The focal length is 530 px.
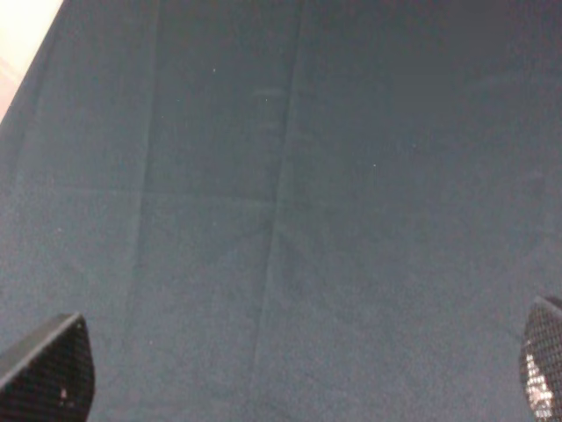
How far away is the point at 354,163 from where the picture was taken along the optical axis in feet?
1.422

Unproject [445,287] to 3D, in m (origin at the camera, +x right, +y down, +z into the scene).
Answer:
(0.117, 0.056, 0.379)

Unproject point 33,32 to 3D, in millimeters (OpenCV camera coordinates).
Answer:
(-227, -163, 498)

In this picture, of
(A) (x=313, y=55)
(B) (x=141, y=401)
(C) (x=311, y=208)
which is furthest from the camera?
(A) (x=313, y=55)

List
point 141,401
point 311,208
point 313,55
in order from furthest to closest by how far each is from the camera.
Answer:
point 313,55, point 311,208, point 141,401

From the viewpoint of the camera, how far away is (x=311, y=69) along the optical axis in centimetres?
48.6

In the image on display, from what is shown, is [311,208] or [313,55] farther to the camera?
[313,55]

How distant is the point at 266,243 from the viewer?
15.38 inches

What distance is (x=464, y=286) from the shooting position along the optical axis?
38.1 cm

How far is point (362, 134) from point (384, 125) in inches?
0.89

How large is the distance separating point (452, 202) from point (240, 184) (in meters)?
0.166

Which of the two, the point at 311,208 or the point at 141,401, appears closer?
the point at 141,401

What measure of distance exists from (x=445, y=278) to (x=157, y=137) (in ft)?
0.814

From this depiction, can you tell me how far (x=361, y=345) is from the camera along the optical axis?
1.168 feet

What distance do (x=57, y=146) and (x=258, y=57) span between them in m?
0.191

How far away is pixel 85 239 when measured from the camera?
38.5 centimetres

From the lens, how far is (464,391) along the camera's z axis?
0.343m

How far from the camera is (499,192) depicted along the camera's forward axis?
1.390 ft

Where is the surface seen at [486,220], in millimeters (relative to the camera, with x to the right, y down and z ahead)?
(158, 9, 410)

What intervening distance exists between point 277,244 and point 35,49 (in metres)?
0.293

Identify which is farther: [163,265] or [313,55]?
[313,55]

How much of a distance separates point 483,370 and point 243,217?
19.4cm

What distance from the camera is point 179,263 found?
14.92 inches
